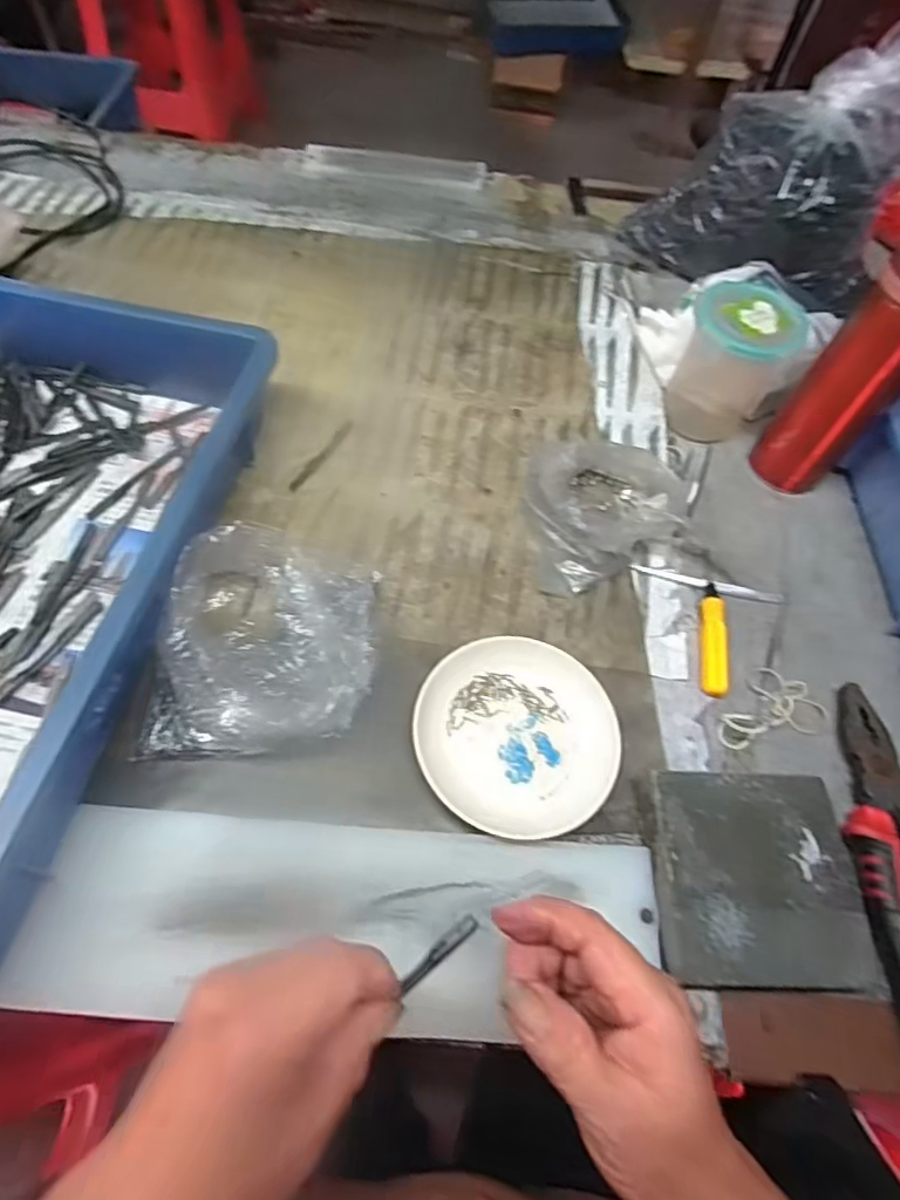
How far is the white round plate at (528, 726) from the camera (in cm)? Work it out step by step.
Opposite edges: (410, 735), (622, 735)
Actual size ≈ 12.8 cm
Size in pixels = 622 − 410 = 212 px
Focal length ≈ 650 px
Distance from the camera = focal length × actual size ÷ size in pixels = 650 × 12.8 ÷ 212 = 39.2 cm
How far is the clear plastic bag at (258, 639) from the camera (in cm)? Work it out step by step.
Opposite edges: (157, 639), (378, 639)
Actual size ≈ 13.6 cm
Size in pixels = 378 − 157 = 221 px
Distance from the camera = focal length × actual size ÷ size in pixels = 650 × 13.6 ÷ 221 = 40.0 cm
